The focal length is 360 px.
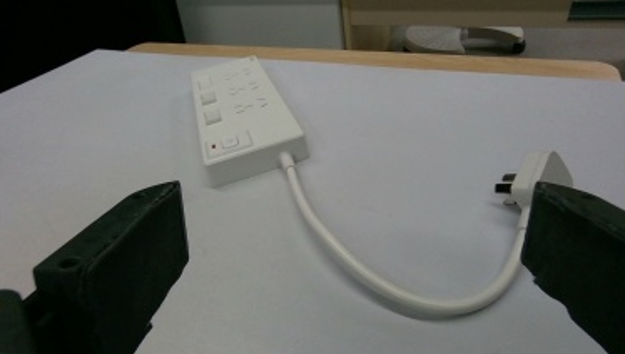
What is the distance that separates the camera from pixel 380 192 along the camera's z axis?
26.9 centimetres

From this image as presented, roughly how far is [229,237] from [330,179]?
0.089 m

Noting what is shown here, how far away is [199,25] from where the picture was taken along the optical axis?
6.140 feet

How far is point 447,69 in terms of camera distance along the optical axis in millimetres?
449

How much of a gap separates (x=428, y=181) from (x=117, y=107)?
1.296ft

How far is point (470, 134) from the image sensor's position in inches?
12.18

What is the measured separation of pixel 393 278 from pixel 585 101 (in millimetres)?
263

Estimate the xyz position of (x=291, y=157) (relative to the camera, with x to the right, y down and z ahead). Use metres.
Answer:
(-0.017, -0.016, 0.302)

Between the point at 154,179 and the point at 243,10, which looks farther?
the point at 243,10

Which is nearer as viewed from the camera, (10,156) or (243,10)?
(10,156)

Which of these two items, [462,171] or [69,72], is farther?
[69,72]

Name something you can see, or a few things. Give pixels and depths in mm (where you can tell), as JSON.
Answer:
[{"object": "white power strip", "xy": [244, 121], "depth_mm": 334}, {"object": "white plug", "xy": [537, 177]}]

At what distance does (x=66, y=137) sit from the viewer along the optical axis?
41.6 cm

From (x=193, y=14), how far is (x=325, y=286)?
195.6 centimetres

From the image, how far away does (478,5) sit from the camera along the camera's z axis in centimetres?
126.5

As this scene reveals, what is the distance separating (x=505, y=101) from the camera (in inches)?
13.45

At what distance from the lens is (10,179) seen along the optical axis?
14.24 inches

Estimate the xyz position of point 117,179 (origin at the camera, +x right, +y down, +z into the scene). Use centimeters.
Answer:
(-17.7, 0.2, 33.4)
